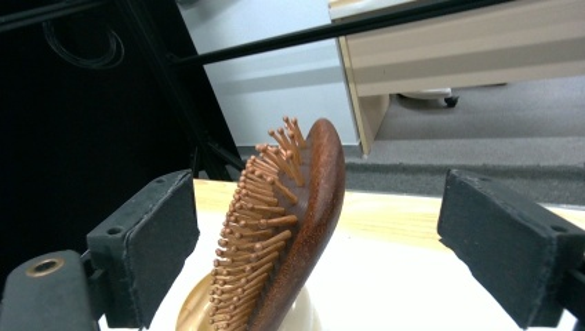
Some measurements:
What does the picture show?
A wooden hairbrush with bristle pins stands in a pale, round container on a table, between two dark gripper fingers.
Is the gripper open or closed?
Open
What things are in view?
Hairbrush, pale container, table, gripper fingers, panels, caster wheel, floor
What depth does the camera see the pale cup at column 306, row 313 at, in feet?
0.6
